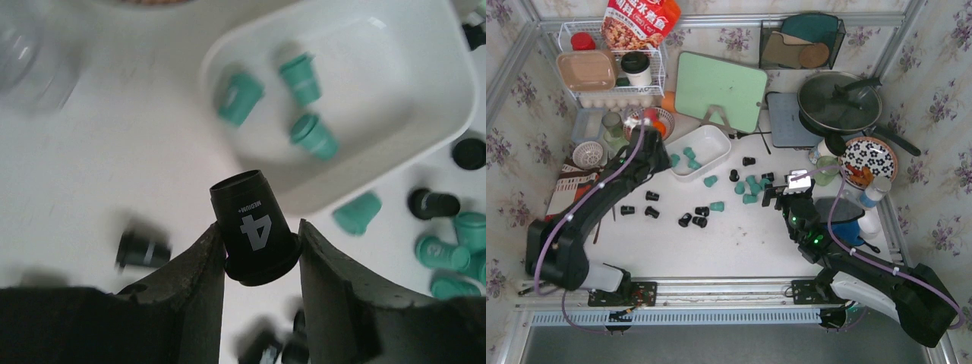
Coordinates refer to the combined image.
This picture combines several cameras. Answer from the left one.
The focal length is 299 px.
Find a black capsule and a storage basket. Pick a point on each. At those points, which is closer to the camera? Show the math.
Black capsule: pixel (251, 220), depth ≈ 12.1 cm
Storage basket: pixel (395, 84), depth ≈ 32.5 cm
Comparison: 12.1 < 32.5
Closer to the camera: black capsule
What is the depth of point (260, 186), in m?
0.126
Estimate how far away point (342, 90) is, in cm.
31.2
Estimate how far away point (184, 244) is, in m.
0.284
